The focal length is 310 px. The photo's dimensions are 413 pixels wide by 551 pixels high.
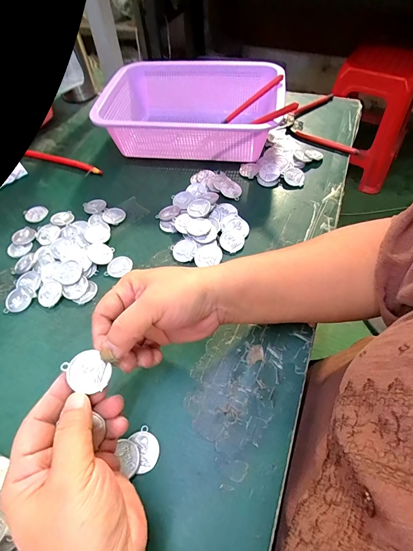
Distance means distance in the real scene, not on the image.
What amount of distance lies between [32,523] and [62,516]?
0.65 inches

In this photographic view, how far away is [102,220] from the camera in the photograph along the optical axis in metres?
0.402

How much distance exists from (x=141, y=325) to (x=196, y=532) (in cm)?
15.5

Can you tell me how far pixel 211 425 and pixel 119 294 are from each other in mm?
136

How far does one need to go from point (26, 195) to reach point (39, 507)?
412 millimetres

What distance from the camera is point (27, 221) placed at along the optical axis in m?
0.412

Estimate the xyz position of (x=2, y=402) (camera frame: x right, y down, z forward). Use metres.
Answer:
(-0.187, 0.117, 0.282)

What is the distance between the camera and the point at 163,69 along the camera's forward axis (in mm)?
503

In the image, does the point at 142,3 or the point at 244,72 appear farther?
the point at 142,3

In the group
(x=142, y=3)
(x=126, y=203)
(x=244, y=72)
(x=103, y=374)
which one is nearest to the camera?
(x=103, y=374)

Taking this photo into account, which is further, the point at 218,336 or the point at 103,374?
the point at 218,336

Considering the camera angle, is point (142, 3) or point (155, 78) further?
point (142, 3)

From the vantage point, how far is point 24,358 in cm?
30.6

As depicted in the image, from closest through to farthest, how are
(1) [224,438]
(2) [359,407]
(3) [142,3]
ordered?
(2) [359,407], (1) [224,438], (3) [142,3]

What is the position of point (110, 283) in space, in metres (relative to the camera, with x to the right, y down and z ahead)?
(-0.111, 0.009, 0.352)

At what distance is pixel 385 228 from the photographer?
281 millimetres

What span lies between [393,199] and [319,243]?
1.455 metres

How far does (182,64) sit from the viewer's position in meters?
0.498

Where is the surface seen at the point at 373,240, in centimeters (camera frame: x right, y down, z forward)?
(15.0, -3.2, 27.7)

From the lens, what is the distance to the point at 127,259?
0.366 meters

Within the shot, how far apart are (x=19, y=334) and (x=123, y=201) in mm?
212

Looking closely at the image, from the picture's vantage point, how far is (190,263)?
357 millimetres

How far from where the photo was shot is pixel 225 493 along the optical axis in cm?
23.3
